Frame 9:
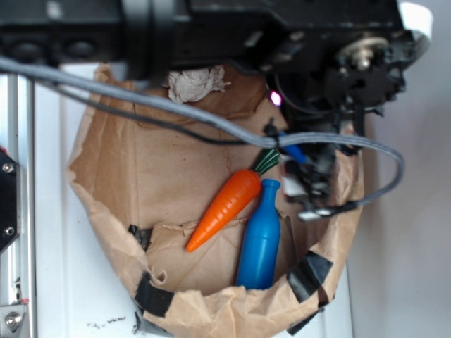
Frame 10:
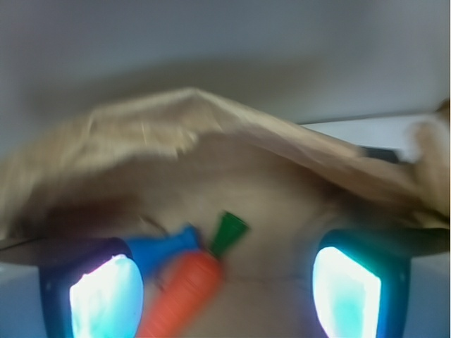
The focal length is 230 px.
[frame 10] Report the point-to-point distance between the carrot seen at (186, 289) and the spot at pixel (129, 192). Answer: 7.7cm
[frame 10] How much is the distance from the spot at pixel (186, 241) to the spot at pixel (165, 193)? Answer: 3.8cm
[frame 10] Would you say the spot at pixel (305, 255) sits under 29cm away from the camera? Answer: yep
